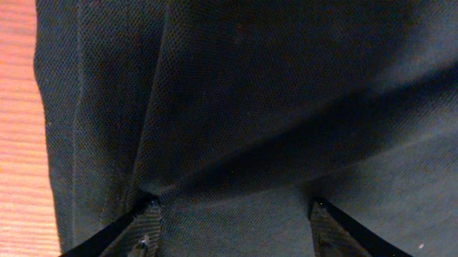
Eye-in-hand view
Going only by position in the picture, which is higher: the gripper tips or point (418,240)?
the gripper tips
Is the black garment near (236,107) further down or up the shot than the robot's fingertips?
up
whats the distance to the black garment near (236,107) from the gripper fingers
roughly 4.3 cm
